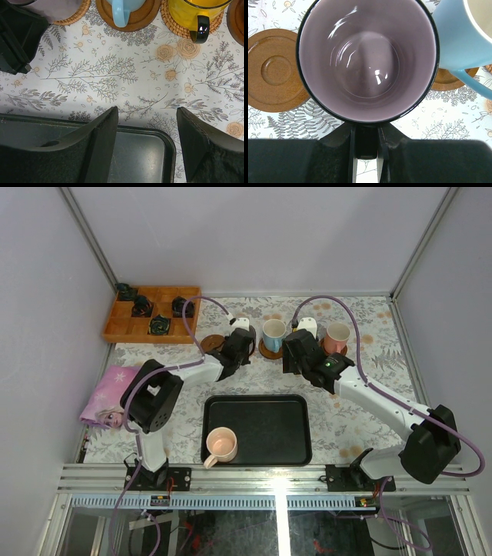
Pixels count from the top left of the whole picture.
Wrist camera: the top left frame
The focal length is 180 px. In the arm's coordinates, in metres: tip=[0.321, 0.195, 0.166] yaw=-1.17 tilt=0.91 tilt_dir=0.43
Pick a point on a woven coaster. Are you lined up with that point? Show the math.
Woven coaster: at (86, 2)
Spot straight below the gripper: (151, 102)
Offset right in the picture ~ -0.111 m
Offset up in the picture ~ 0.171 m
Picture right, in the arm's axes = (cos(yaw), sin(yaw)) = (cos(-1.17), sin(-1.17)) = (0.390, -0.921)
Picture up, in the arm's axes = (-sin(yaw), cos(yaw)) = (0.921, 0.390)
Move = offset right * picture right + offset up * picture up = -0.111 * (0.390, -0.921) + 0.171 * (0.921, 0.390) = (0.114, 0.169) m
Target = tip + move = (0.321, 0.195) + (0.114, 0.169) = (0.435, 0.364) m
Length of the move = sqrt(0.114**2 + 0.169**2) = 0.204 m
Lined up (within 0.02 m)? 0.204 >= 0.02, so no
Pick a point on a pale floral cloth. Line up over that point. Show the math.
Pale floral cloth: at (137, 77)
Spot straight below the gripper: (151, 102)
Offset right in the picture ~ -0.023 m
Offset up in the picture ~ 0.042 m
Picture right, in the arm's axes = (cos(yaw), sin(yaw)) = (cos(-1.17), sin(-1.17)) = (0.390, -0.921)
Picture up, in the arm's axes = (-sin(yaw), cos(yaw)) = (0.921, 0.390)
Move = offset right * picture right + offset up * picture up = -0.023 * (0.390, -0.921) + 0.042 * (0.921, 0.390) = (0.030, 0.038) m
Target = tip + move = (0.321, 0.195) + (0.030, 0.038) = (0.351, 0.233) m
Length of the move = sqrt(0.030**2 + 0.038**2) = 0.048 m
Lined up to begin with (within 0.02 m)? 0.048 >= 0.02, so no
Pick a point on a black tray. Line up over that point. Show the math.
Black tray: at (137, 155)
Spot straight below the gripper: (151, 102)
Offset right in the picture ~ -0.024 m
Offset up in the picture ~ -0.090 m
Picture right, in the arm's axes = (cos(yaw), sin(yaw)) = (cos(-1.17), sin(-1.17)) = (0.390, -0.921)
Picture up, in the arm's axes = (-sin(yaw), cos(yaw)) = (0.921, 0.390)
Move = offset right * picture right + offset up * picture up = -0.024 * (0.390, -0.921) + (-0.090) * (0.921, 0.390) = (-0.092, -0.013) m
Target = tip + move = (0.321, 0.195) + (-0.092, -0.013) = (0.229, 0.182) m
Length of the move = sqrt((-0.092)**2 + (-0.013)**2) = 0.093 m
Lined up to begin with (within 0.02 m)? 0.093 >= 0.02, so no
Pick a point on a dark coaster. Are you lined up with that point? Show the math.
Dark coaster: at (139, 14)
Spot straight below the gripper: (151, 102)
Offset right in the picture ~ -0.019 m
Offset up in the picture ~ 0.147 m
Picture right, in the arm's axes = (cos(yaw), sin(yaw)) = (cos(-1.17), sin(-1.17)) = (0.390, -0.921)
Picture up, in the arm's axes = (-sin(yaw), cos(yaw)) = (0.921, 0.390)
Move = offset right * picture right + offset up * picture up = -0.019 * (0.390, -0.921) + 0.147 * (0.921, 0.390) = (0.128, 0.075) m
Target = tip + move = (0.321, 0.195) + (0.128, 0.075) = (0.449, 0.270) m
Length of the move = sqrt(0.128**2 + 0.075**2) = 0.148 m
Lined up (within 0.02 m)? 0.148 >= 0.02, so no
